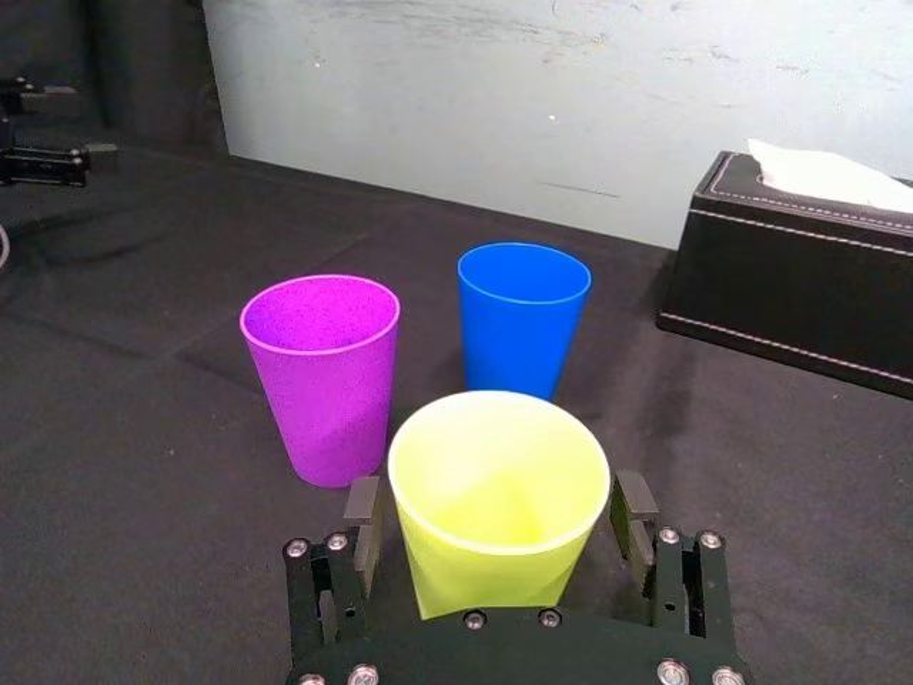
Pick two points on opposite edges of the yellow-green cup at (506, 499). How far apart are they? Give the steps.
Actual size ≈ 6.1 cm
Edge pixels: (397, 510), (609, 489)
Size in the image = sqrt((609 - 397)^2 + (510 - 489)^2) = 213 px
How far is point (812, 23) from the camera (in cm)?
57.7
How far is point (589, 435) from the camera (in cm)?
17.4
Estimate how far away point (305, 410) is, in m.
0.223
